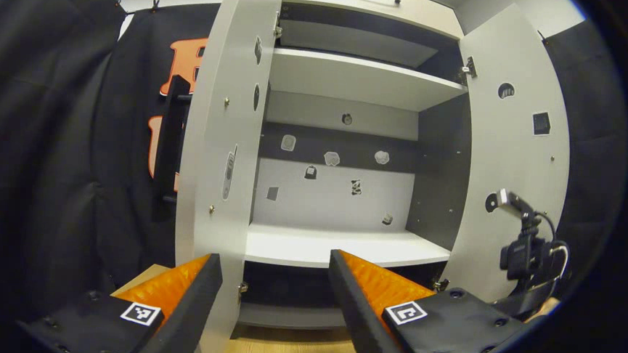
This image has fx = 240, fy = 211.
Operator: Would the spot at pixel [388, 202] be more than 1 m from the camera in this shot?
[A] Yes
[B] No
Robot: B
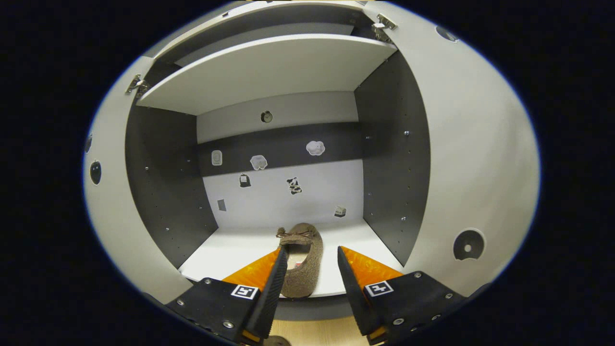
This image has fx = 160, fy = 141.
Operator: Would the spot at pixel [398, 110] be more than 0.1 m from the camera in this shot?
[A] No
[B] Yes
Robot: B
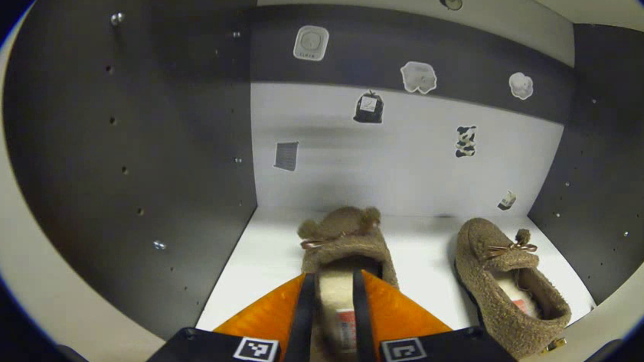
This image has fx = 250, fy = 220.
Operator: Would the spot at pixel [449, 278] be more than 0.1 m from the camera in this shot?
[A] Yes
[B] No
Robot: A
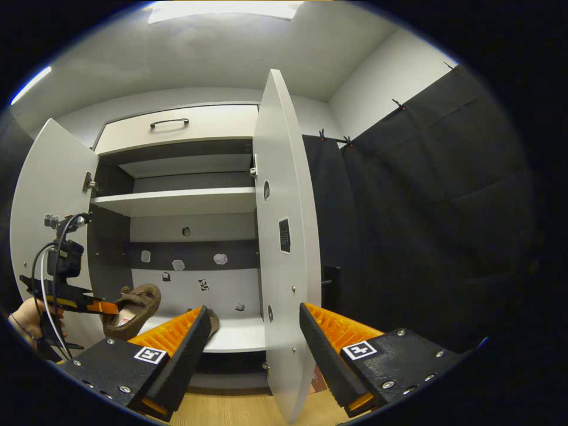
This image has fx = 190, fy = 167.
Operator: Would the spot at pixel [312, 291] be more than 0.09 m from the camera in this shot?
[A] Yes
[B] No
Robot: A
